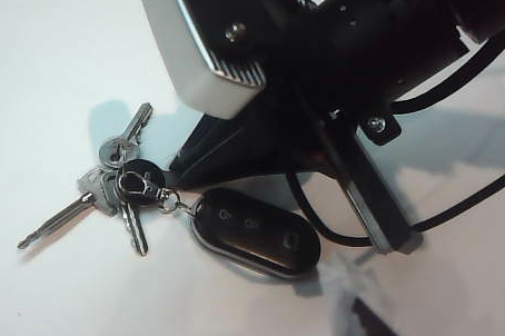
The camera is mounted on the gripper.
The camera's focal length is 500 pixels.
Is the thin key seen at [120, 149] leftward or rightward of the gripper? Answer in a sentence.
The thin key seen at [120, 149] lies to the gripper's left.
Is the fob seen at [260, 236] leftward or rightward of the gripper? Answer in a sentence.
The fob seen at [260, 236] lies to the gripper's right.
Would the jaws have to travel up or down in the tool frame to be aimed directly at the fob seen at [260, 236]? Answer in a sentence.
In the gripper's own frame, the vertical direction toward the fob seen at [260, 236] is down.
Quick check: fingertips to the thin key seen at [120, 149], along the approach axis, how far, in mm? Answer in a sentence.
The approach depth from the fingertips to the thin key seen at [120, 149] is about 176mm.
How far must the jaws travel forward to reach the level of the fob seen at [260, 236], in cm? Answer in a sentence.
The fob seen at [260, 236] lies ahead of the gripper tips, along the gripper axis, by 13.2cm.
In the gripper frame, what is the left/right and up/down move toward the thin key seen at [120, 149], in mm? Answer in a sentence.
The alignment correction needed for the thin key seen at [120, 149] in the end effector's frame is 30mm to the left and 85mm down.
